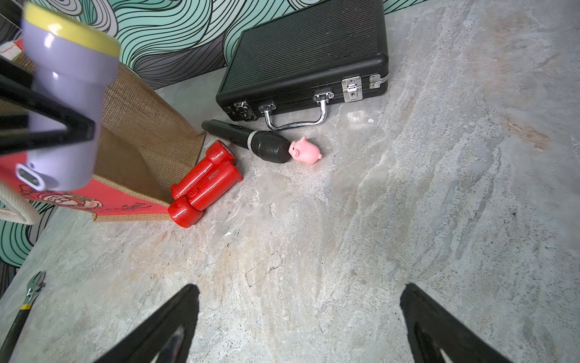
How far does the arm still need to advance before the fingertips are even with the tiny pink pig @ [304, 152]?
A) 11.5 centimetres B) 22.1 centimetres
B
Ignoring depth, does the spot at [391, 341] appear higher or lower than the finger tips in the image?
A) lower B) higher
A
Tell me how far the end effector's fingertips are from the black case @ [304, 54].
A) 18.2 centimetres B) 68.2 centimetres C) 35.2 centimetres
C
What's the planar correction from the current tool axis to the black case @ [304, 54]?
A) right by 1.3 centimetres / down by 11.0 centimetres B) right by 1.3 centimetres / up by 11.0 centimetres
B
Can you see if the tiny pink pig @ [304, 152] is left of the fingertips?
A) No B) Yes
A
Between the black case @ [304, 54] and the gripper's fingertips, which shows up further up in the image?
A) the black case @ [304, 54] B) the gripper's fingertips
A
